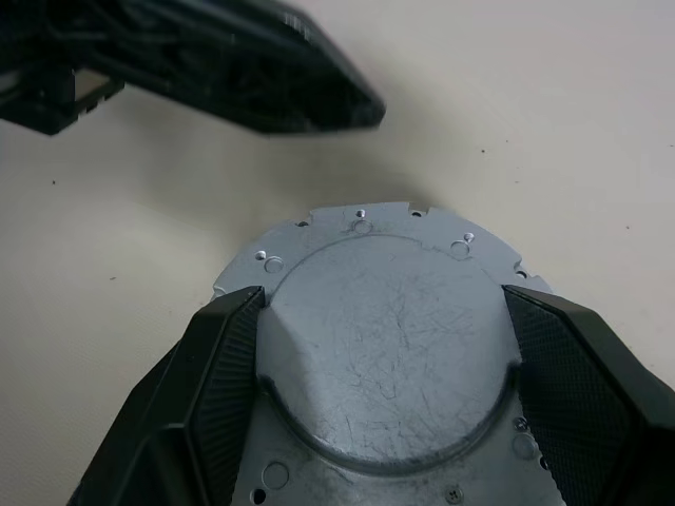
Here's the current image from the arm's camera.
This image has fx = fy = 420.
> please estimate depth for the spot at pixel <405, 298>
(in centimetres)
9.6cm
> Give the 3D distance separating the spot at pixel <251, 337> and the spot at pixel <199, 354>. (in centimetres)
2.1cm
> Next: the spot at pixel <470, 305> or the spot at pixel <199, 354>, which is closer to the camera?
the spot at pixel <199, 354>
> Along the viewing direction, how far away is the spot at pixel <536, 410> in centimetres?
8.0cm
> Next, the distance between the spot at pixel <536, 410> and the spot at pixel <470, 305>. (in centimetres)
2.5cm
